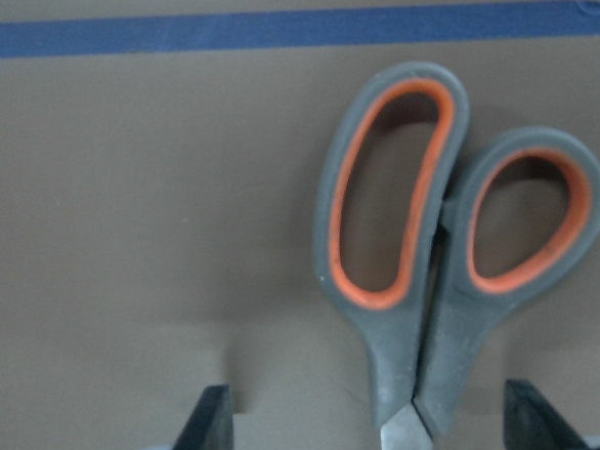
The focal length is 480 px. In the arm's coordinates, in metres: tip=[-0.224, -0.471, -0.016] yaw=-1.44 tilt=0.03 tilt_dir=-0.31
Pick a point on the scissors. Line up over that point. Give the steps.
Scissors: at (422, 352)
Spot straight below the gripper: (365, 397)
Offset right in the picture ≈ 0.016 m
Offset up in the picture ≈ 0.021 m
Picture right, in the arm's axes = (cos(yaw), sin(yaw)) = (cos(-1.44), sin(-1.44)) = (0.130, -0.991)
Picture up, in the arm's axes = (-sin(yaw), cos(yaw)) = (0.991, 0.130)
Move = offset right × picture right + offset up × picture up = 0.016 × (0.130, -0.991) + 0.021 × (0.991, 0.130) = (0.023, -0.013) m
Target = tip + move = (-0.224, -0.471) + (0.023, -0.013) = (-0.201, -0.484) m
Length of the move = √(0.023² + (-0.013)²) = 0.026 m
Already lined up (within 0.02 m)? 0.026 ≥ 0.02, so no
